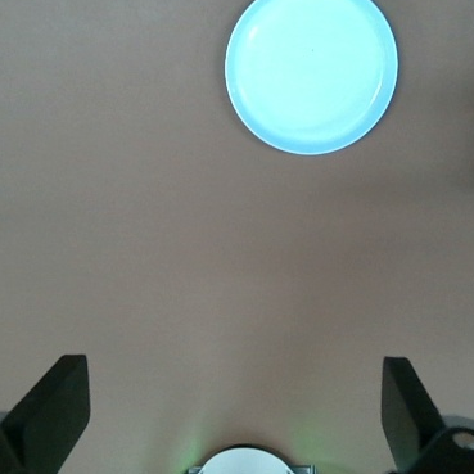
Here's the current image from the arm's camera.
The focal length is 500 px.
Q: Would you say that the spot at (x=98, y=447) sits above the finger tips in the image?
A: no
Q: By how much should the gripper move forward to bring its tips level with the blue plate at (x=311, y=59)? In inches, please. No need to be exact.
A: 16 inches
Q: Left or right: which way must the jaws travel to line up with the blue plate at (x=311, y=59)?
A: right
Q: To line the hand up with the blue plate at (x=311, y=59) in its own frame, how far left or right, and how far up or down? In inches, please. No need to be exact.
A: right by 2 inches; up by 7 inches
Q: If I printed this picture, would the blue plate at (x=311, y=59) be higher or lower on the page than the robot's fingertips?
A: higher
